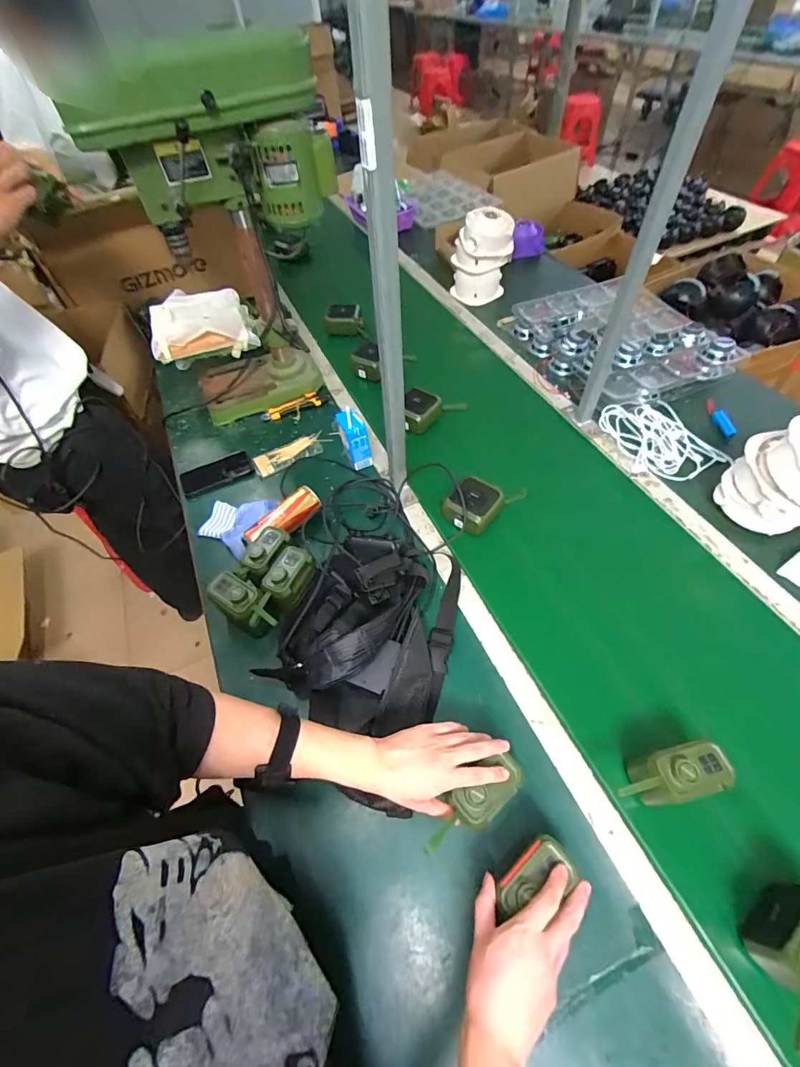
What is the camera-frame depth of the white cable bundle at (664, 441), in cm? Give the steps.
Edge pixels: (607, 405), (694, 479)
Actual span parallel to the image plane ≈ 23.4 cm
Apparent span = sqrt((694 - 607)^2 + (479 - 405)^2) = 114 px
Focal length ≈ 420 px
Distance from the camera = focal length * actual span / apparent span = 420 * 23.4 / 114 = 86.2 cm
